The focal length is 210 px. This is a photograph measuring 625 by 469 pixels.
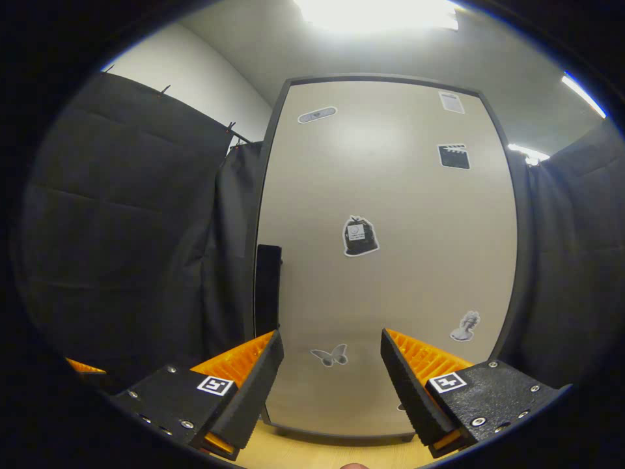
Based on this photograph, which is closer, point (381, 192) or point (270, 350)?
point (270, 350)

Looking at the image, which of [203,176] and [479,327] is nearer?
[479,327]

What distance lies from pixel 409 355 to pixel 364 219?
179 millimetres

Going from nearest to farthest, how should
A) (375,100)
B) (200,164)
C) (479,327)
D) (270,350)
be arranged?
(270,350) < (479,327) < (375,100) < (200,164)

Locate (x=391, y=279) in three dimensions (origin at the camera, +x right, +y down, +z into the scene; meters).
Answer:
(0.092, 0.059, 0.226)

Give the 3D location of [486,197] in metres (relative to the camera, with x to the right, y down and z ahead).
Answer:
(0.224, -0.058, 0.194)

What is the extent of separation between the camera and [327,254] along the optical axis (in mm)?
250

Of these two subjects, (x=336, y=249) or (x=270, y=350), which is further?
(x=336, y=249)

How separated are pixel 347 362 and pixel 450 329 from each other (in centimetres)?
14.6

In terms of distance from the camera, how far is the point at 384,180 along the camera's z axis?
0.783 feet

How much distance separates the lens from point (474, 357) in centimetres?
17.2

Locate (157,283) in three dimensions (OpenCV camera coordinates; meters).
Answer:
(-0.784, 0.268, 0.796)

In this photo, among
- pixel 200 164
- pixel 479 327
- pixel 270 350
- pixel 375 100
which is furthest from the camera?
pixel 200 164

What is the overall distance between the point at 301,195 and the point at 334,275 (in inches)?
4.84

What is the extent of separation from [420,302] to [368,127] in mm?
275

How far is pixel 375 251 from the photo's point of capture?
23.4 centimetres

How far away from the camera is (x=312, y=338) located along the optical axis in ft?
0.80

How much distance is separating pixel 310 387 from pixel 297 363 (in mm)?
57

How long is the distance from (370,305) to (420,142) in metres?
0.25

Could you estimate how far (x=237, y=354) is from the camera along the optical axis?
10.3cm

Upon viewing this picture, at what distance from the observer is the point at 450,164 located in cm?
21.3

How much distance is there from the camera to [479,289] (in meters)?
0.19

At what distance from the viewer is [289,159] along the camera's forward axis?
27.8 cm
